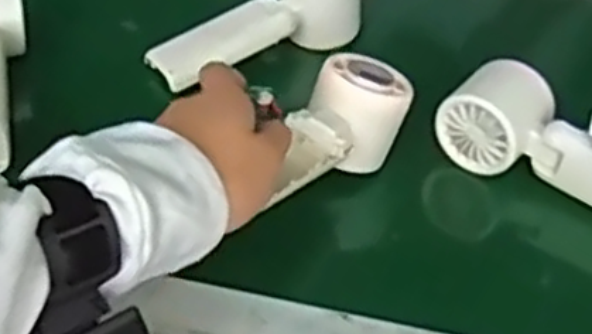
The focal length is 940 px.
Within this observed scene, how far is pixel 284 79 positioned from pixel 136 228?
0.342m

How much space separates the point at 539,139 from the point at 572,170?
2.9cm

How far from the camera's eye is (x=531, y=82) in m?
0.579

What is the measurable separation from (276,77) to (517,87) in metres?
0.195

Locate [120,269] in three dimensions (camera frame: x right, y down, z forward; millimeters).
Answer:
(-71, 41, 381)

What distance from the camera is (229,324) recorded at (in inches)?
18.78

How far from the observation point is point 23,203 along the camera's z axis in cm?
34.1

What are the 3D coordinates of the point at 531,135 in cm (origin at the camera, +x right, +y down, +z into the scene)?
(14.2, -2.0, 57.2)

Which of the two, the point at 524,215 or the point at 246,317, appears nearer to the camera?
the point at 246,317

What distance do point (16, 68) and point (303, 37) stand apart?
0.659 feet

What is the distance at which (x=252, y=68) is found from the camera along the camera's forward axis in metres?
0.697

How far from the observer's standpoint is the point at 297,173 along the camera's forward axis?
485mm

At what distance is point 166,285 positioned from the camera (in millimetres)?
478

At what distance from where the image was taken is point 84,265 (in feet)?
1.179

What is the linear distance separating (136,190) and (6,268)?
66mm

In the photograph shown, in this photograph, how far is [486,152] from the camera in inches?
22.59

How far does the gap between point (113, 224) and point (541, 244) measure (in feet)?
1.040

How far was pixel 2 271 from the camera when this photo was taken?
0.325m

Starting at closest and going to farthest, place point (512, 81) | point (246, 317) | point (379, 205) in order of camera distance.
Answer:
point (246, 317) → point (512, 81) → point (379, 205)

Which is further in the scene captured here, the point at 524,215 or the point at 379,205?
the point at 379,205

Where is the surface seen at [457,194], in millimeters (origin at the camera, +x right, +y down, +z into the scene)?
(103, 17, 607)

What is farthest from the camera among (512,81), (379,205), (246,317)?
(379,205)
